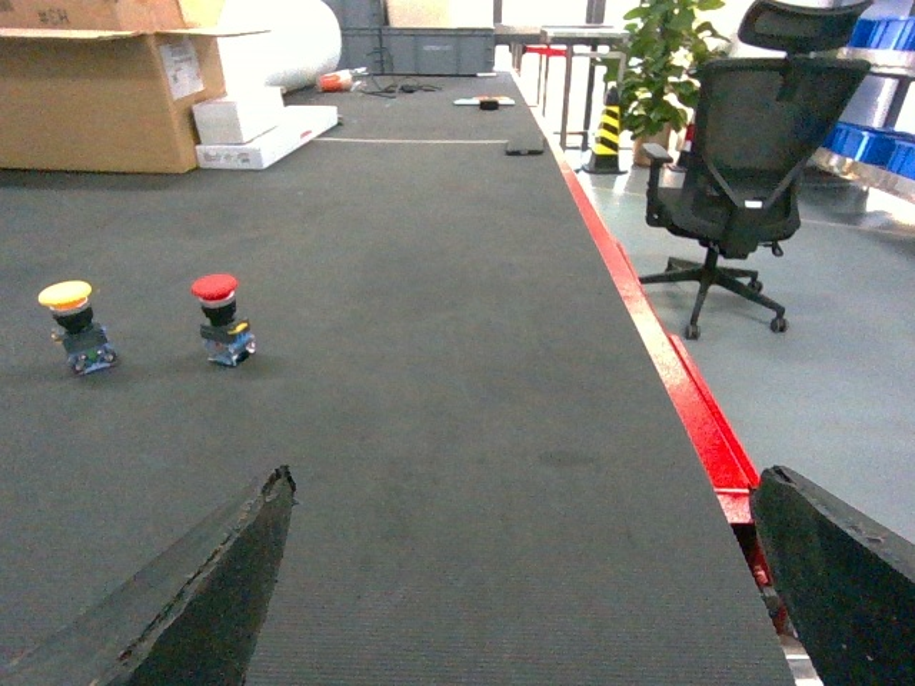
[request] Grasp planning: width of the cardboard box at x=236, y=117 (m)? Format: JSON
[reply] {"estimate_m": 0.101}
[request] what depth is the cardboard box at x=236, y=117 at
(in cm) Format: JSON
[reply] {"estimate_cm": 113.0}
